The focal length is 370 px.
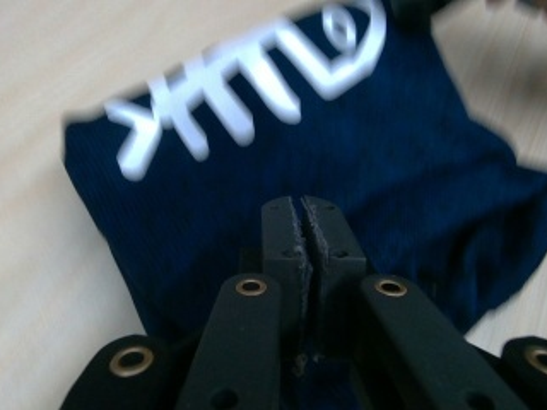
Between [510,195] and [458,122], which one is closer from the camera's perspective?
[510,195]

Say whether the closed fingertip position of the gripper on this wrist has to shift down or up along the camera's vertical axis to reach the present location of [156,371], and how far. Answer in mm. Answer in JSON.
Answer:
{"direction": "down", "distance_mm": 18}

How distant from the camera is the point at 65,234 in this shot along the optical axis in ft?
0.546

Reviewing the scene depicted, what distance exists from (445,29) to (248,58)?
209 millimetres

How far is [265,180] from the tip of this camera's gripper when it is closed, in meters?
0.029

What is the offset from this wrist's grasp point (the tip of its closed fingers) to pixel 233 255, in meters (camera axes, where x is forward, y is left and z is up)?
(0.007, 0.021, -0.010)

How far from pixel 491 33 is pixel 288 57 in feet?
0.754

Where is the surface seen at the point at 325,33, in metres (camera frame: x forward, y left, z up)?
(0.166, -0.023, 0.077)

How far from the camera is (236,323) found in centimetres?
6.2

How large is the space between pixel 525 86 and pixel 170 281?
0.957ft

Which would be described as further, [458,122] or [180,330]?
[458,122]

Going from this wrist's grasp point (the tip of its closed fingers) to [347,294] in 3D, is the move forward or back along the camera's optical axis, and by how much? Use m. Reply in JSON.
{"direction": "back", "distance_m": 0.034}

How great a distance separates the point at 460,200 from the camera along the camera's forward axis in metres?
0.135

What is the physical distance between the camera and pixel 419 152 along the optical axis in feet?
0.511

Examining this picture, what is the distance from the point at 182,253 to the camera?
0.116m

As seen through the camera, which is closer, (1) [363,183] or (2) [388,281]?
(2) [388,281]

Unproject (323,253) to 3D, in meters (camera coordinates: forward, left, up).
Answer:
(0.080, -0.011, -0.011)

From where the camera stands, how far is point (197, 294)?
10.9 centimetres

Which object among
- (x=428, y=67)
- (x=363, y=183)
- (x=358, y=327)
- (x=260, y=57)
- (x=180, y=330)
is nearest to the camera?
(x=358, y=327)

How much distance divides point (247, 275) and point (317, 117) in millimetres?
91

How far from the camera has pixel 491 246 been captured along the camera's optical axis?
0.470 ft

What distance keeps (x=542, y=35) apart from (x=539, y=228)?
24.8cm

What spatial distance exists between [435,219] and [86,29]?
228 millimetres

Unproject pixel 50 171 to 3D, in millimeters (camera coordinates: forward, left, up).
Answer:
(179, 110, 16)

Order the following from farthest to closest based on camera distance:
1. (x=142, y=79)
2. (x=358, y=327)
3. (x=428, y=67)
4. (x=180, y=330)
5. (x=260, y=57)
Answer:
(x=142, y=79)
(x=428, y=67)
(x=260, y=57)
(x=180, y=330)
(x=358, y=327)

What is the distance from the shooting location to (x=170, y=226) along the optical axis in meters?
0.122

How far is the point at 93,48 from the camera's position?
0.219m
